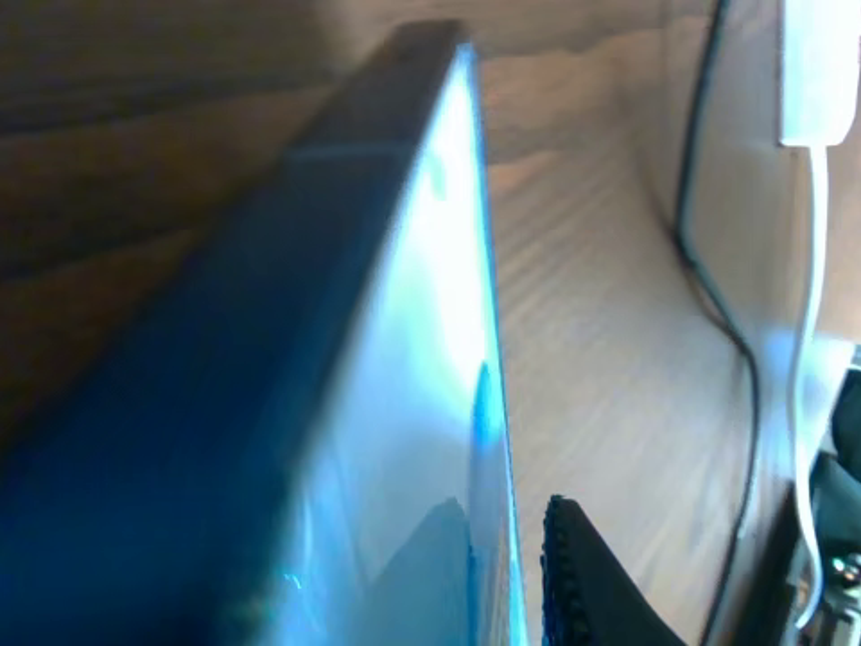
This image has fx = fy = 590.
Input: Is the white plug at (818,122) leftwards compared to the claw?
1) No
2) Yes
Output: 1) No
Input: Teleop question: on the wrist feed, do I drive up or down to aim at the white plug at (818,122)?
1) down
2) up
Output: 2) up
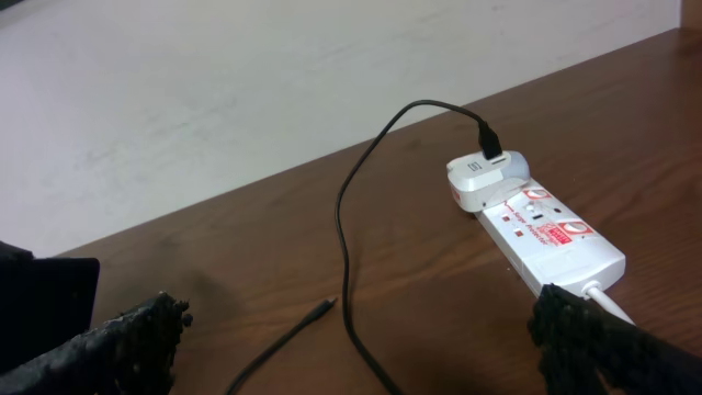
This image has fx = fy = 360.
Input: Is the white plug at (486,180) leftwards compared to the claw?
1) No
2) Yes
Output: 1) No
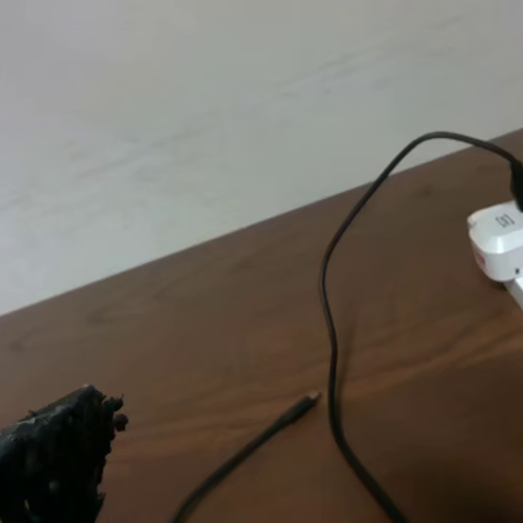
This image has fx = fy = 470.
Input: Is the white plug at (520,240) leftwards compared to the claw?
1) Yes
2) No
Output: 2) No
